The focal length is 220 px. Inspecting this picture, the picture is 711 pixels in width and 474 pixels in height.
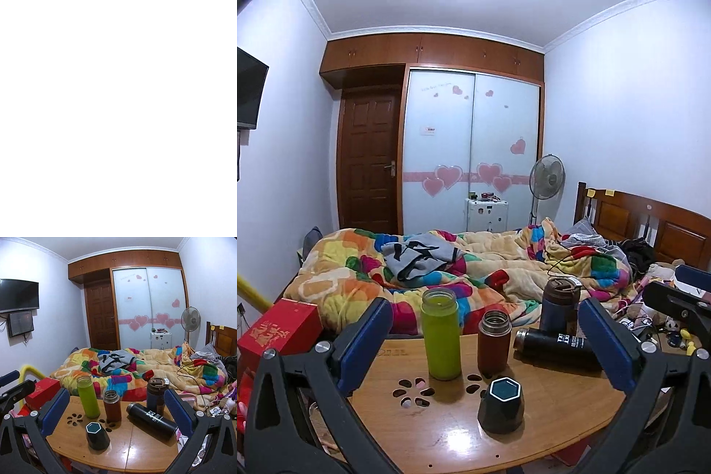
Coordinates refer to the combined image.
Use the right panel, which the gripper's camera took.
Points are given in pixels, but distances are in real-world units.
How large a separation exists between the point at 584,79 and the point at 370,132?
2.45 metres

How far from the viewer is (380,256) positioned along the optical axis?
1.09m

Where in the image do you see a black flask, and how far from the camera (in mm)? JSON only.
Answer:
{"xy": [557, 348], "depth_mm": 381}

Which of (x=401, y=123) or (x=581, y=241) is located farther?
(x=401, y=123)

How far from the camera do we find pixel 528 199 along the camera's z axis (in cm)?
249.2

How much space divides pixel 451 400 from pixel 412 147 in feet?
7.19

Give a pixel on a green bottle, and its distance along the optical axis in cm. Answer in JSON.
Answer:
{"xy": [441, 334], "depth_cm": 32.9}

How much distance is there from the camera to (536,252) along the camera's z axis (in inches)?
44.70

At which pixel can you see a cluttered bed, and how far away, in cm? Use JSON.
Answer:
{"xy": [468, 270], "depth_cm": 95.3}

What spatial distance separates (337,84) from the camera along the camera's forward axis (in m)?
1.85

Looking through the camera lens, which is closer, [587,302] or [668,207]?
[587,302]

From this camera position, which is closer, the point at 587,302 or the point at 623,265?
the point at 587,302

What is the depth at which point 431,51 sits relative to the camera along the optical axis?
1.70 meters

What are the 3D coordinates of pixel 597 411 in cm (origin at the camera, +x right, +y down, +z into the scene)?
(21.3, 31.2, 25.9)

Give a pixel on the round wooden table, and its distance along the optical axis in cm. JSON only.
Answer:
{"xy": [559, 416], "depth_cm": 26.8}

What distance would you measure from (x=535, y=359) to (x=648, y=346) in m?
0.41

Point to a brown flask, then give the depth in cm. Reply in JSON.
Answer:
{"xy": [494, 343], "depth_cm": 35.6}

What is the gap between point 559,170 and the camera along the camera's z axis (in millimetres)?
1914

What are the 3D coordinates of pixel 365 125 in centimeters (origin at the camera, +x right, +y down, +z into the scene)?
(-136.9, -138.3, 232.0)

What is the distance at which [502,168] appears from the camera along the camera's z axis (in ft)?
7.64

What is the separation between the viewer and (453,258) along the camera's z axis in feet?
3.19

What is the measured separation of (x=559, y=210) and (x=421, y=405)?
6.989 ft

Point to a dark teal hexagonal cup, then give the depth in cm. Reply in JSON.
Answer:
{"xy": [502, 405], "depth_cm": 23.5}
